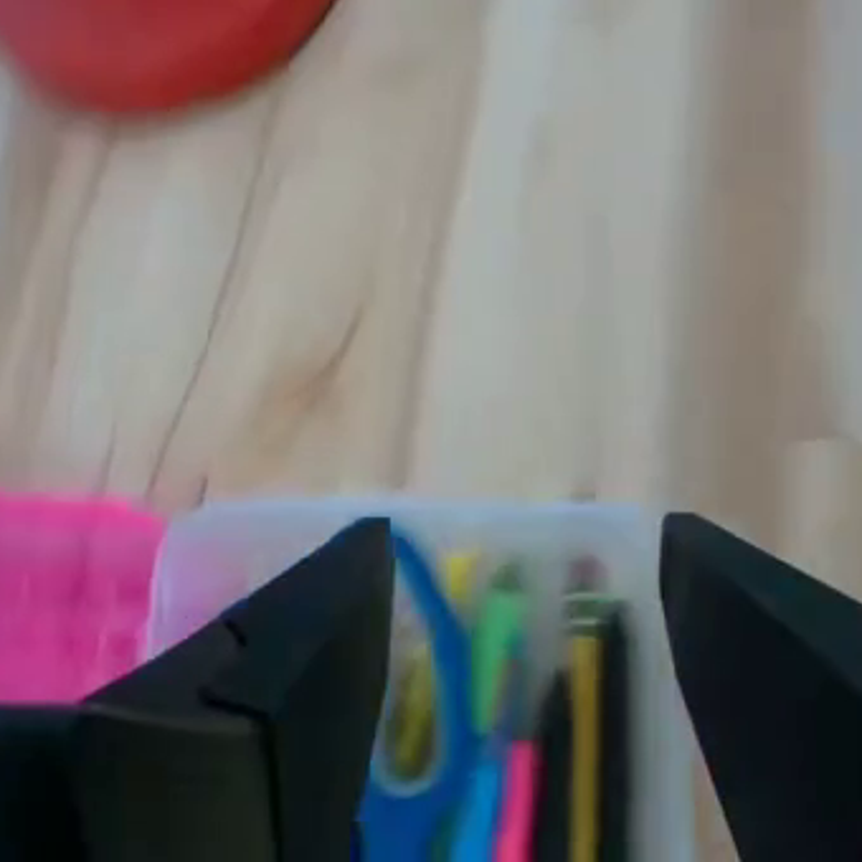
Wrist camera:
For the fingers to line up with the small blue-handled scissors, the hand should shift 2.2cm left.
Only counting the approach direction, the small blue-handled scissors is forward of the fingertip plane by 5.6cm.
